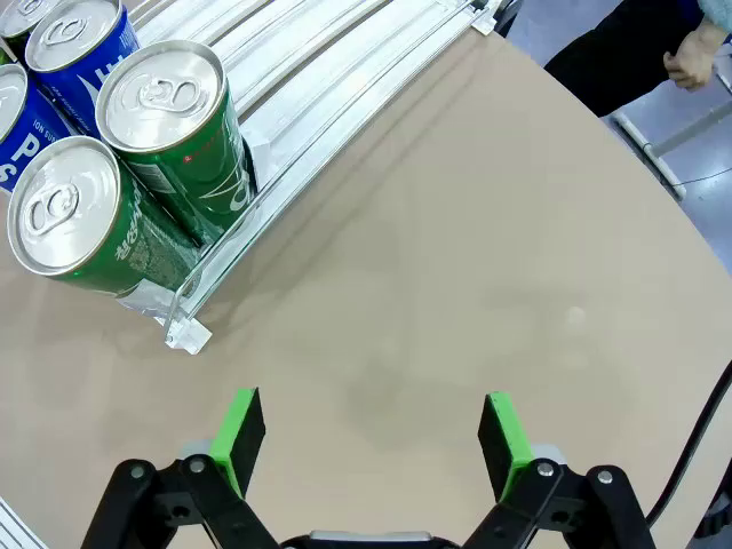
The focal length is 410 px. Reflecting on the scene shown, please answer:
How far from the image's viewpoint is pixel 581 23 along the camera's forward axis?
1531 millimetres

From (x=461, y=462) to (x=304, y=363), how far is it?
128 mm

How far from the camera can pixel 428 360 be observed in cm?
26.8

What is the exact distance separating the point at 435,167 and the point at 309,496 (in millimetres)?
244

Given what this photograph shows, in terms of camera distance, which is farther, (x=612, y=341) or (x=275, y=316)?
(x=612, y=341)

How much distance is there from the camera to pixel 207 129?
5.30 inches

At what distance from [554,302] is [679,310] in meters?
0.159

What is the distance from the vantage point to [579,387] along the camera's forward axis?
28.2cm

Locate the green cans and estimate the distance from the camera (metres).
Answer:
(173, 127), 0.126 metres

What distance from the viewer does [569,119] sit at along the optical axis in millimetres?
318

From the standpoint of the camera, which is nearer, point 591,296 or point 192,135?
point 192,135

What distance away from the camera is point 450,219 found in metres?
0.285

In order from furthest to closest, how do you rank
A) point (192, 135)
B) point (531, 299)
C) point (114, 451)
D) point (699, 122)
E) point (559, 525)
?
point (699, 122), point (531, 299), point (114, 451), point (192, 135), point (559, 525)

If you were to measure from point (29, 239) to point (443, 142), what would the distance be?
0.270 m

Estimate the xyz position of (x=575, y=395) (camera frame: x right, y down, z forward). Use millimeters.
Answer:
(162, 83, 281)

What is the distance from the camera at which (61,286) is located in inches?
9.39

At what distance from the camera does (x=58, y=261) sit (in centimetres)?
11.3

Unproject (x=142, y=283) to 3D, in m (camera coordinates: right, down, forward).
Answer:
(-0.099, -0.002, 0.167)
